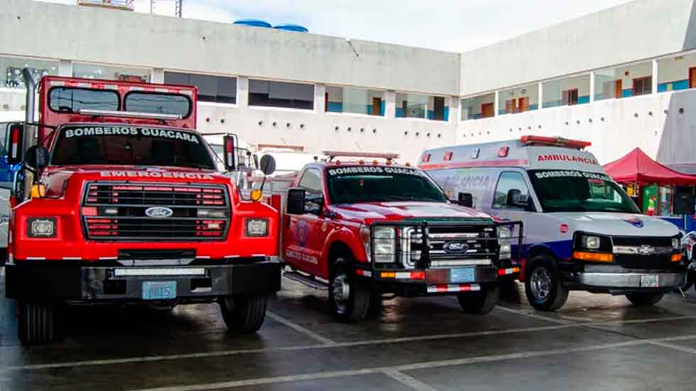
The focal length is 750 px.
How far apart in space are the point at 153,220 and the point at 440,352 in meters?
3.16

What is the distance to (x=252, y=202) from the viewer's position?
25.9ft

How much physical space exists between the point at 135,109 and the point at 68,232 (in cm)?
460

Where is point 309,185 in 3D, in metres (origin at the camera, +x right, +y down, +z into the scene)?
(-0.56, -0.15, 10.82)

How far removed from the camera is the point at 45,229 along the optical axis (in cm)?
683

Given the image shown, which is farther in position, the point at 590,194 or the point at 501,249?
the point at 590,194

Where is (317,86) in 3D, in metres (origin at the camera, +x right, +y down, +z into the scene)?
(-1.24, -4.46, 30.55)

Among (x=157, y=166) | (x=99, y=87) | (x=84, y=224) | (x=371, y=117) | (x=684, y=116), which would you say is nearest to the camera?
(x=84, y=224)

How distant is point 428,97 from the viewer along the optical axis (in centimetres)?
3275

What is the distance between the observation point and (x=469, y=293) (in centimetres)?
887

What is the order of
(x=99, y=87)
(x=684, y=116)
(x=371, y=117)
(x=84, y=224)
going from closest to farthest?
(x=84, y=224) < (x=99, y=87) < (x=684, y=116) < (x=371, y=117)

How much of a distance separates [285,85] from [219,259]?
915 inches

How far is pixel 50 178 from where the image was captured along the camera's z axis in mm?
7984

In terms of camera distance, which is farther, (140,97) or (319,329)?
(140,97)

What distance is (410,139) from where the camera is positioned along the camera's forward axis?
32250 mm

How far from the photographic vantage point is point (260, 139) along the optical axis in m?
29.6

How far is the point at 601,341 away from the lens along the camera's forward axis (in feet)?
27.4

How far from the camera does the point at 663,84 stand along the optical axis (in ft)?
77.5

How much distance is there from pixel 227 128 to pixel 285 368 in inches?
898

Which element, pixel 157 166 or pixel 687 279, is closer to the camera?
pixel 157 166

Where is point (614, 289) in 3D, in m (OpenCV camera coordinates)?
(3.49, 1.23, 9.77)

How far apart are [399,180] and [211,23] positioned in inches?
793

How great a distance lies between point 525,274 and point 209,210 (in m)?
5.37
